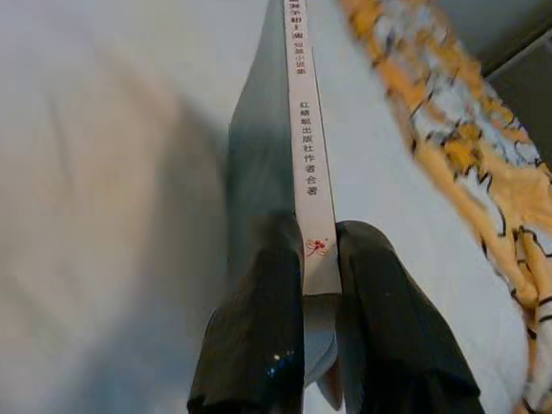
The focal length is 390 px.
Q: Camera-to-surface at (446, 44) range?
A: about 107.3 cm
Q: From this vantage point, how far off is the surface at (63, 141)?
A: about 21.9 cm
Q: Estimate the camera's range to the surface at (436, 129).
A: about 62.0 cm
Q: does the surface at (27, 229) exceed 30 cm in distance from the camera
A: no
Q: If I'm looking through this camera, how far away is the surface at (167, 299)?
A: about 21.1 cm
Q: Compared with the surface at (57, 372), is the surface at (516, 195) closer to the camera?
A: no
